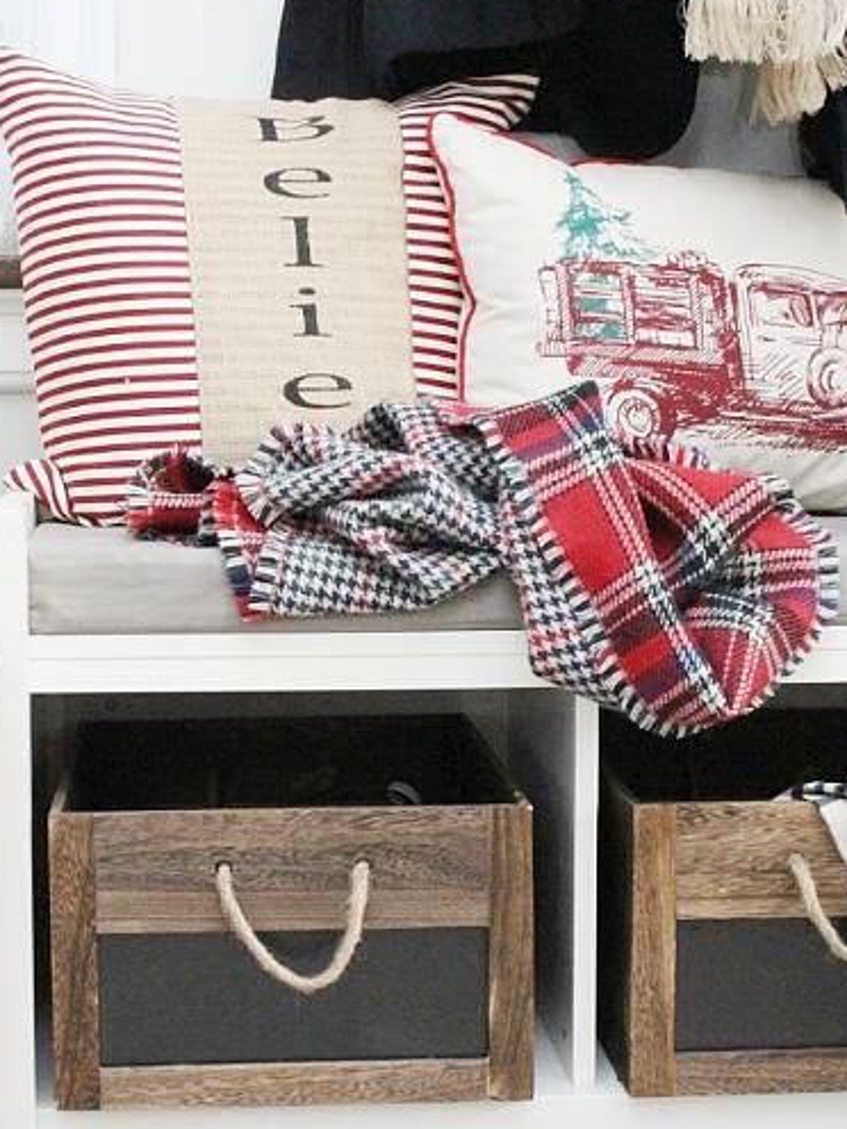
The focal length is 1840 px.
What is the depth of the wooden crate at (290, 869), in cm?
123.6
